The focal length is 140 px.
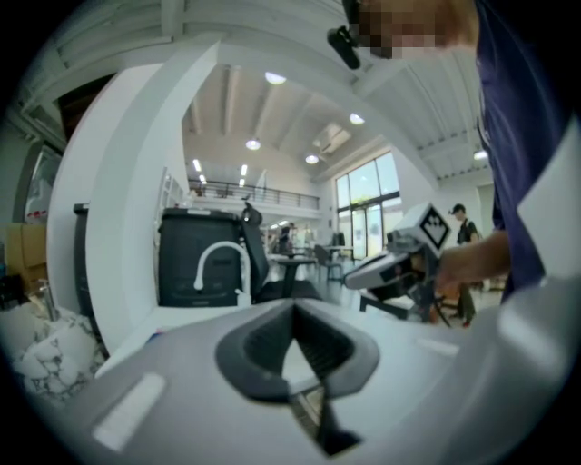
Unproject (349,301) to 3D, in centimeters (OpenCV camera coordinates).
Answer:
(76.5, 88.2, 166.9)

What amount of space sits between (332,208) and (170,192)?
246.66 inches

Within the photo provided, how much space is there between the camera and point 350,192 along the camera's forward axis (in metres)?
5.873

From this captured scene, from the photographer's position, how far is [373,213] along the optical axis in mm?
4846

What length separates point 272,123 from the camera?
15.171 ft

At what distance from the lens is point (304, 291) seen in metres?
0.939

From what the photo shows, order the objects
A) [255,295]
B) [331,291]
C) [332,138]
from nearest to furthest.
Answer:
[255,295]
[331,291]
[332,138]

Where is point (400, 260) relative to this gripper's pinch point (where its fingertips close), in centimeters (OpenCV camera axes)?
(14.6, -1.9, 5.4)

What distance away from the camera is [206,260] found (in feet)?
2.409

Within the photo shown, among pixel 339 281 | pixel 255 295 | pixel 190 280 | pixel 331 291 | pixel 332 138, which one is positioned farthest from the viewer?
pixel 332 138

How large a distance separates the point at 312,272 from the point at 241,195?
4.520 metres

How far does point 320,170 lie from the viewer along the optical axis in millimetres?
6689

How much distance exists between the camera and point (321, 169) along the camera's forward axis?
6.543 metres

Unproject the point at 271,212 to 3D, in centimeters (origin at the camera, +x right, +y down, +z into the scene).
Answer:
(-92.6, -104.0, 612.4)

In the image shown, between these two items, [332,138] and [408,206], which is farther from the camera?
[332,138]

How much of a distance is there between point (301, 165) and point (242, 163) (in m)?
3.070

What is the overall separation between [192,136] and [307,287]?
7164 millimetres

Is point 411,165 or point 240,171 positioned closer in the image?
point 411,165

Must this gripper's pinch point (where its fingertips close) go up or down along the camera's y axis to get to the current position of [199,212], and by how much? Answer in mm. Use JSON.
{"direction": "up", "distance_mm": 188}

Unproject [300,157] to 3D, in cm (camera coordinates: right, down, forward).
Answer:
(45.3, -409.7, 657.3)

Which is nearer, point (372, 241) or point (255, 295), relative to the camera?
point (255, 295)

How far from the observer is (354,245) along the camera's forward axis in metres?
5.564

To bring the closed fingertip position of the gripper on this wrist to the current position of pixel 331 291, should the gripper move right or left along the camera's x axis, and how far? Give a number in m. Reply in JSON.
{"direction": "right", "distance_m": 0.634}

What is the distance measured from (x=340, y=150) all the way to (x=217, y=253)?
6.565 metres

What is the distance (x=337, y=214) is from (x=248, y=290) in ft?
21.375

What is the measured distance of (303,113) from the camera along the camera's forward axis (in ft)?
12.856

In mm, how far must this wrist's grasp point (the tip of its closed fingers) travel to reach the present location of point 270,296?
841
